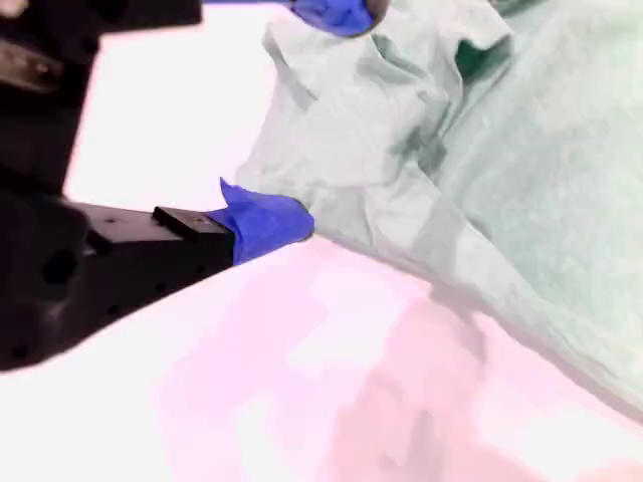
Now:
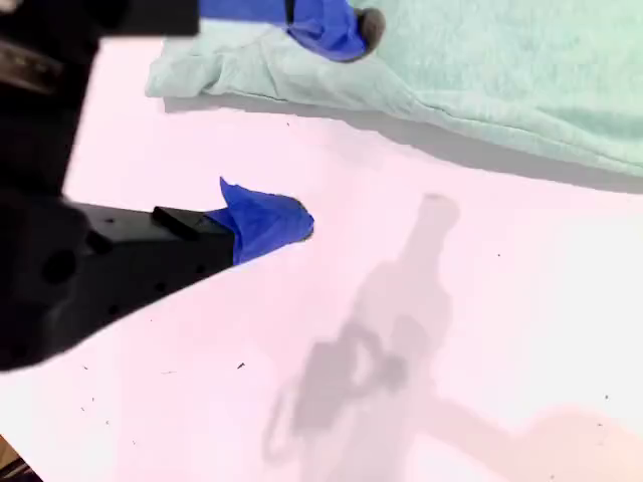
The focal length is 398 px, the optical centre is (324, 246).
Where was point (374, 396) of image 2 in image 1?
out of view
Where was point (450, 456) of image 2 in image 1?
out of view
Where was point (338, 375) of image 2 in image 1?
out of view
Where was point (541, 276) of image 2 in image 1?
out of view
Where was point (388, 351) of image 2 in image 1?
out of view
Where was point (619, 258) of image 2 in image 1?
out of view
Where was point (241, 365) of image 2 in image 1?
out of view
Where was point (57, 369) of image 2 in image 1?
out of view
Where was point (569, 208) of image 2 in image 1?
out of view
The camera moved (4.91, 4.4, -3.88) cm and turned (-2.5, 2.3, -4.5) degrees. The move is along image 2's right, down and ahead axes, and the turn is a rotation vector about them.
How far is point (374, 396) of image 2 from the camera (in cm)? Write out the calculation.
In image 1: out of view, so can't triangulate
Estimated depth ≈ 17.3 cm
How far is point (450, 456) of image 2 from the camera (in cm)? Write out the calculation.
In image 1: out of view, so can't triangulate
Estimated depth ≈ 15.6 cm
